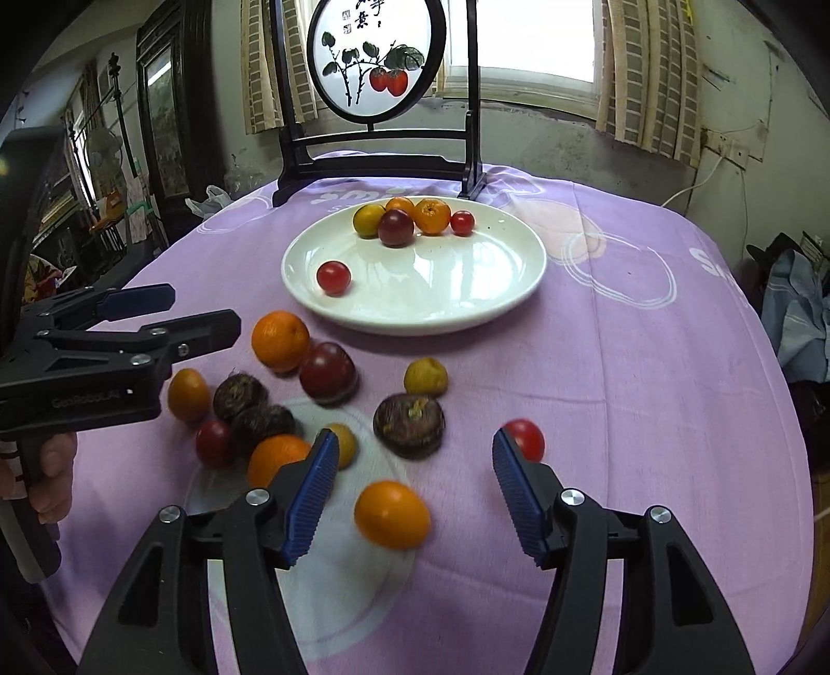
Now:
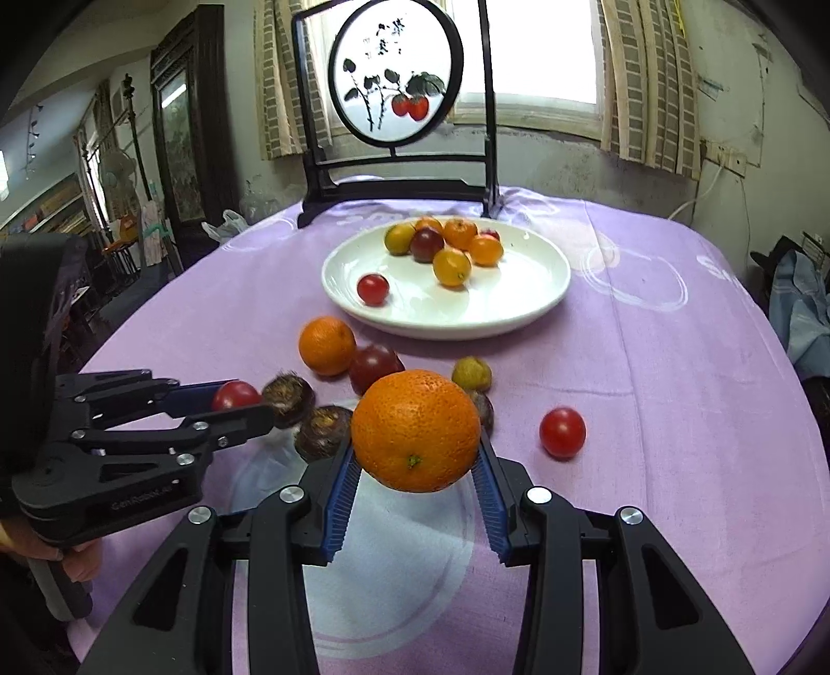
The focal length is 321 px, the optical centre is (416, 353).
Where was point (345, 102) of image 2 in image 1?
[324, 76]
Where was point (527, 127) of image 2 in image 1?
[520, 104]
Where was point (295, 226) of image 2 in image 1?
[270, 205]
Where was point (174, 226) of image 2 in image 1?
[159, 201]
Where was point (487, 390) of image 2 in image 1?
[441, 394]
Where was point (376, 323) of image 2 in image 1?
[332, 317]
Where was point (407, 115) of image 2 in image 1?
[386, 89]
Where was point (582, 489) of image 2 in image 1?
hidden
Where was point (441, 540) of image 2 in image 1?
[381, 553]
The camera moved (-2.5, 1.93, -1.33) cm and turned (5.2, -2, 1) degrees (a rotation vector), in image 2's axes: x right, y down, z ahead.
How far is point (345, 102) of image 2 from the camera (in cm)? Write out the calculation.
In image 1: (324, 76)
Lens distortion: too large to triangulate
Depth ≈ 45.2 cm
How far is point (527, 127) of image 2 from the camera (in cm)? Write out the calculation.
In image 1: (520, 104)
Lens distortion: too large to triangulate
Depth ≈ 81.3 cm
